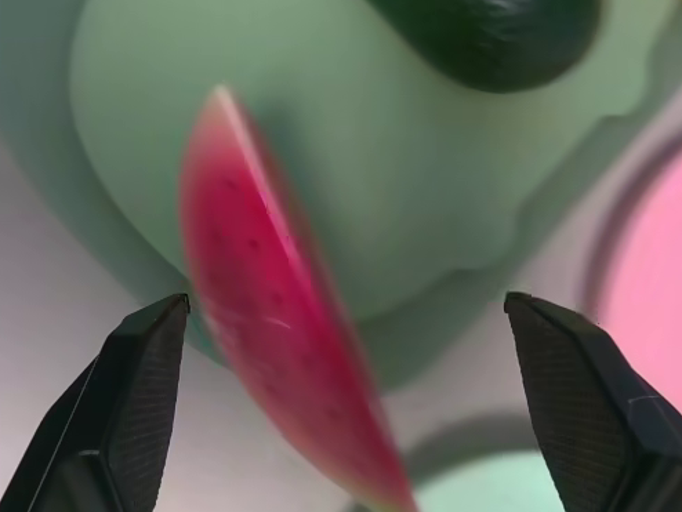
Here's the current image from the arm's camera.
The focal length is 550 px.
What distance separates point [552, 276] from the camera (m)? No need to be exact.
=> 0.25 meters.
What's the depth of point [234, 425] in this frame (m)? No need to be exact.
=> Close to 0.20 meters.
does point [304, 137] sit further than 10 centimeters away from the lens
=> yes
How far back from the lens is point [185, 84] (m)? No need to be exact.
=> It's about 0.19 meters away.
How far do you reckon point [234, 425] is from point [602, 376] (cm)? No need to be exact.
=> Around 15 centimeters, point to point.
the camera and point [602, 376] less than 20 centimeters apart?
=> yes
